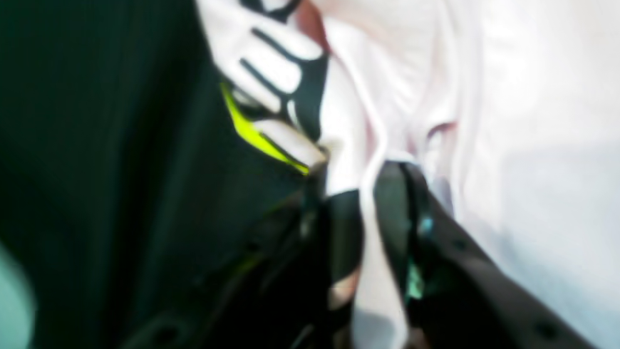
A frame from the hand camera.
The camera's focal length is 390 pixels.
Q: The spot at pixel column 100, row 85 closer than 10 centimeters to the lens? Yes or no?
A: no
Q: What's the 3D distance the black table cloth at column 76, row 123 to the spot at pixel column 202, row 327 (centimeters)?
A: around 20.2 centimeters
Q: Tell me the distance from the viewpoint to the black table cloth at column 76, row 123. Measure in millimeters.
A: around 228 millimeters
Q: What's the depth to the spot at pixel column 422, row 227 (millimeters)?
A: around 85 millimeters
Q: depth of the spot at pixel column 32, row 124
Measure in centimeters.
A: around 25.9 centimeters
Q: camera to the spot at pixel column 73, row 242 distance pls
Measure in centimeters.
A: around 26.5 centimeters
